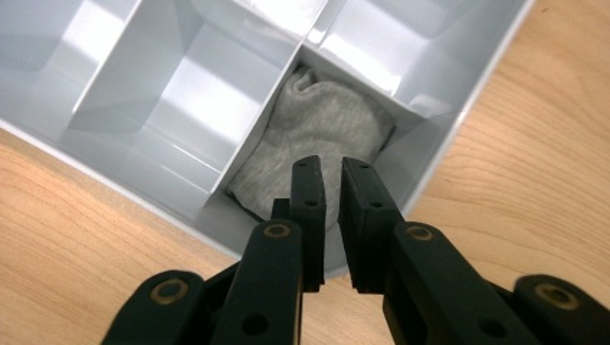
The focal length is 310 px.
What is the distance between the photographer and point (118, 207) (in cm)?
17.6

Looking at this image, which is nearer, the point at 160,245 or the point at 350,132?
the point at 350,132

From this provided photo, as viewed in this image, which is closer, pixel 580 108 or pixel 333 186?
pixel 333 186

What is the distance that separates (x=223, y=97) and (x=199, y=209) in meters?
0.080

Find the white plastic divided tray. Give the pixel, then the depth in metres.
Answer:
(166, 92), 0.174 metres

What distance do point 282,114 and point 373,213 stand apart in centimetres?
8.0

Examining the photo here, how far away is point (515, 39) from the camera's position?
0.184 metres

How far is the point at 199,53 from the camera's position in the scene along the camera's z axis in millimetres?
174

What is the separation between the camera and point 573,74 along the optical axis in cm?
18.7

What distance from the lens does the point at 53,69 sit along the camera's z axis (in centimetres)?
16.9

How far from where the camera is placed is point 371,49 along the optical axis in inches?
7.05

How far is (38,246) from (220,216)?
0.133m

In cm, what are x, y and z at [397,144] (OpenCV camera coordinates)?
(4.3, -1.3, 14.3)

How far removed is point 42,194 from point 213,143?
101 millimetres

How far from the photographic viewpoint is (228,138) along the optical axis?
0.579 ft

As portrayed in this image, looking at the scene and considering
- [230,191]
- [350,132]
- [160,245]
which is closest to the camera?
[350,132]

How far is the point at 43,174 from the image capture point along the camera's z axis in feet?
0.571

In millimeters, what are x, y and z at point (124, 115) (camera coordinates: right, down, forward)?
(-87, -27, 150)
